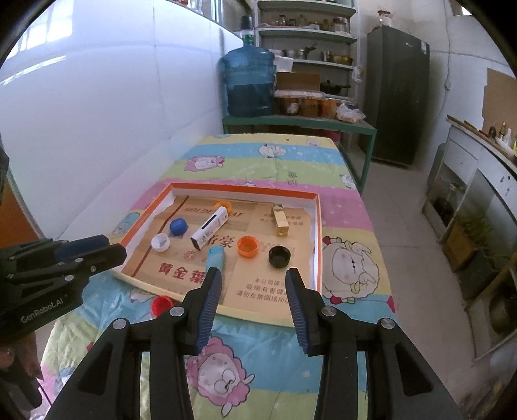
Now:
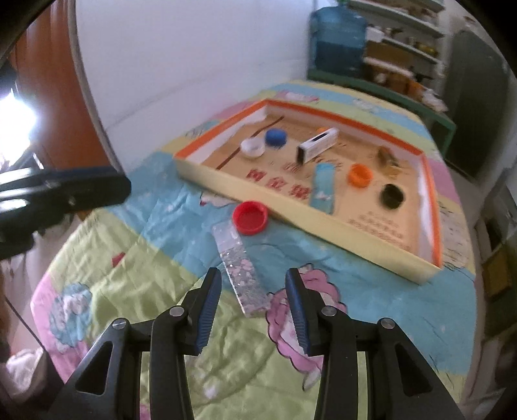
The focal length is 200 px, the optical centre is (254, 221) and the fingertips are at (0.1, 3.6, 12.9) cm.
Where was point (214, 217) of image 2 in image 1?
[142, 310]
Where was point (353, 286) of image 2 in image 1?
[244, 343]
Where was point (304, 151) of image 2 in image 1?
[196, 240]
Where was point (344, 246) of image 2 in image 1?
[233, 316]
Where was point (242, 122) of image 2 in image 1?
[154, 214]
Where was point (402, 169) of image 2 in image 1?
[295, 221]
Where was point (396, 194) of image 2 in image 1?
[284, 253]
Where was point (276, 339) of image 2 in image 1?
[196, 386]
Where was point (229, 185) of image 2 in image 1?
[144, 286]
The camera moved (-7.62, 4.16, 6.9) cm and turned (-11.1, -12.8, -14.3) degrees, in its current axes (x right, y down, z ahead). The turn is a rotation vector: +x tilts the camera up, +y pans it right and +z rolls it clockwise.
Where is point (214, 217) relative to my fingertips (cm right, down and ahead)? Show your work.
Same point in image 1: (142, 310)
Lens distortion: too large to triangulate
Depth by eye ≈ 18.8 cm
Right of the camera = (x - centre x) · depth / focal length = (214 - 254) · 18.8 / 200 = -3.8 cm
Down from the camera = (y - centre y) · depth / focal length = (217 - 221) · 18.8 / 200 = -0.4 cm
From the fingertips = (right, down, depth) - fingertips = (-3.8, -0.4, 18.8) - (0.1, 3.6, 12.9) = (-3.9, -4.0, 5.9) cm
If I closed now, would that point be between the fingertips? no
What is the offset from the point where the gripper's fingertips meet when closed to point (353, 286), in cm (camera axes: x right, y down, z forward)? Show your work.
Same point in image 1: (244, 343)
Lens distortion: too large to triangulate
Depth by eye ≈ 14.2 cm
Right of the camera ≈ 8.1 cm
Down from the camera ≈ 5.3 cm
From the fingertips = (right, down, depth) - fingertips = (8.1, 5.3, 14.2) - (0.1, 3.6, 12.9) = (8.0, 1.7, 1.3) cm
If I closed now, would that point be between the fingertips? no
